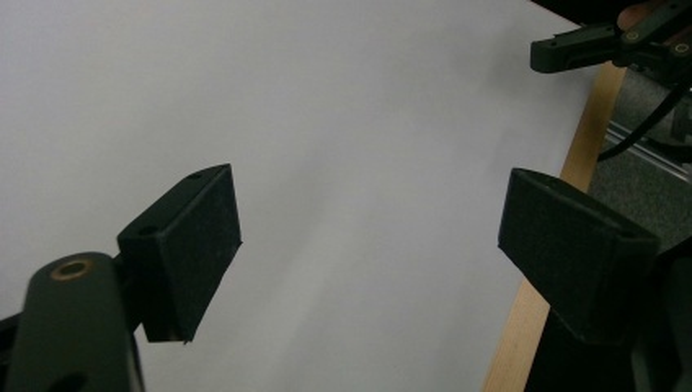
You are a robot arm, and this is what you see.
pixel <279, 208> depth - 222 mm.
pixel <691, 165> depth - 1222 mm.
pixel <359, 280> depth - 211 mm.
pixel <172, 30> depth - 269 mm.
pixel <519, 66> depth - 313 mm.
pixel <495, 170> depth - 261 mm.
